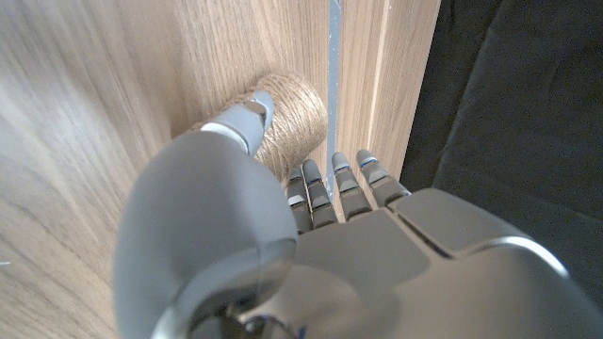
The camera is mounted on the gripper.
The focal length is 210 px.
[request] Pick the nearer of the spot at <457, 44> and the spot at <105, 202>.
[reply] the spot at <105, 202>
[request] From where this photo was taken, how far away is the spot at <531, 34>?
[reply] about 11.4 inches
[request] What's the z-distance of the spot at <93, 221> from the camera?
[reply] about 5.7 inches
[request] Between the spot at <207, 90> and the spot at <439, 144>, how far is it?
[reply] about 17.6 inches
[request] I'd like the distance from the camera to the spot at <439, 144>.
[reply] about 16.8 inches
[request] Give the depth of the spot at <207, 90> relative to the camera.
[reply] about 6.4 inches
[request] What is the distance between the camera and the spot at <85, 250>?
[reply] about 5.8 inches
